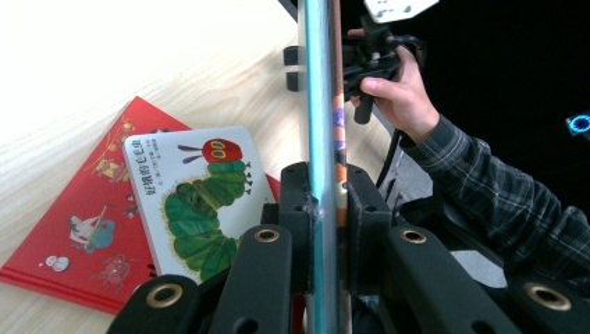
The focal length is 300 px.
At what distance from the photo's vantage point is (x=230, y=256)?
27.5cm

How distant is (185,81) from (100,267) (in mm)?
207

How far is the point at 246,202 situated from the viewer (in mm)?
305

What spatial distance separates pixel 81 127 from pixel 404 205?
147.9 centimetres

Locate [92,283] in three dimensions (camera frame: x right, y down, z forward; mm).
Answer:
(-149, 85, 220)

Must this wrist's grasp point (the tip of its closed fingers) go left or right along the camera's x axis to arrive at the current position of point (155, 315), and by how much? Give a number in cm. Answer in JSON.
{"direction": "left", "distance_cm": 3.4}

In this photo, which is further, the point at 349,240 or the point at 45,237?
the point at 45,237

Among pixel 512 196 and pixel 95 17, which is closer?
pixel 95 17

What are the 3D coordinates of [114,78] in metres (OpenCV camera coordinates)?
(-0.175, -0.086, 0.292)

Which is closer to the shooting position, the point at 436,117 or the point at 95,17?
the point at 95,17

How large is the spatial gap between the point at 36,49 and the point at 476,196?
20.89 inches

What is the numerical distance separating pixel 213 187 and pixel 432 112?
0.918 feet

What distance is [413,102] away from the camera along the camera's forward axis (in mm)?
352

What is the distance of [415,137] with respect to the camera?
0.406m

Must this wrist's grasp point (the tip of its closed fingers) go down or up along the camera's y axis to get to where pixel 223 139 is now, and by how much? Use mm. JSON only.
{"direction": "up", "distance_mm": 36}

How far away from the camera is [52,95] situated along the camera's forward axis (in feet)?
0.836

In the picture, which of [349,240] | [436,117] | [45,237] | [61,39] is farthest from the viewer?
[436,117]

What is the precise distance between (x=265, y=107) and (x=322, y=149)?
1.041 feet

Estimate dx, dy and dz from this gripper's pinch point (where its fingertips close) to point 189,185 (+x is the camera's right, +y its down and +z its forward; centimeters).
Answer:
(-10.5, 0.9, 16.2)

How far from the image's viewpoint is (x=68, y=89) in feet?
0.866

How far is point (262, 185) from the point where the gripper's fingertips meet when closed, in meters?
0.216

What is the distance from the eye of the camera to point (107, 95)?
11.11 inches

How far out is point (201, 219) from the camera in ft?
0.890

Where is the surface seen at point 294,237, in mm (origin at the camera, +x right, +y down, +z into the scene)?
(0, 18, 79)

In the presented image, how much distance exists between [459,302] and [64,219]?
0.263 m

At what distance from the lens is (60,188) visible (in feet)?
0.775

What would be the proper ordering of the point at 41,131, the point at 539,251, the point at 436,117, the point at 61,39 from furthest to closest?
1. the point at 539,251
2. the point at 436,117
3. the point at 61,39
4. the point at 41,131
